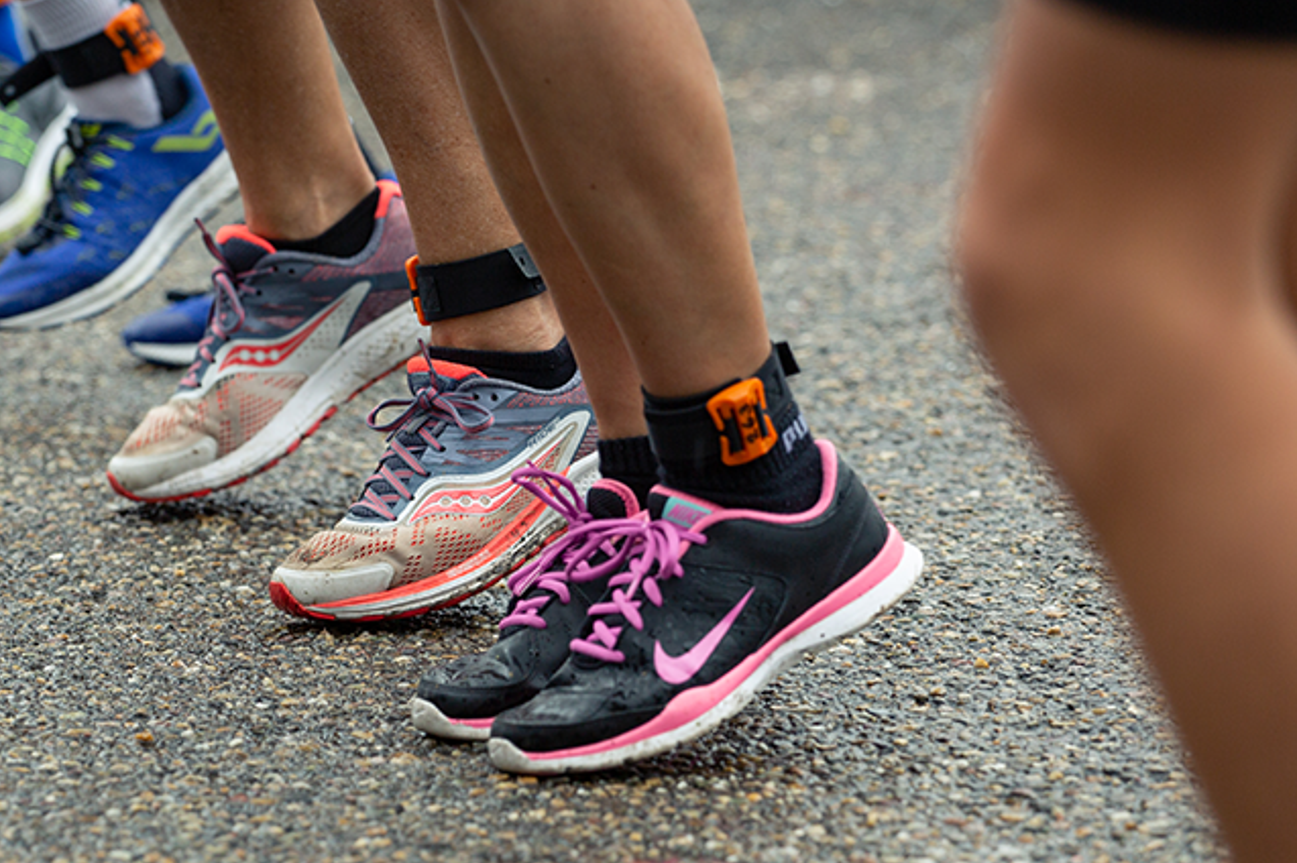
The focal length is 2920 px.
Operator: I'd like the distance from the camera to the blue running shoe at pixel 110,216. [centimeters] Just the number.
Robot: 200
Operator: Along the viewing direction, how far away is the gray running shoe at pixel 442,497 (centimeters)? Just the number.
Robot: 164
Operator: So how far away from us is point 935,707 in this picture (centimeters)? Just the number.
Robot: 153
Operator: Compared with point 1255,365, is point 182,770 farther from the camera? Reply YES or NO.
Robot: YES
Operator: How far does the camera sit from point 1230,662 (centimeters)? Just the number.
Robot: 107
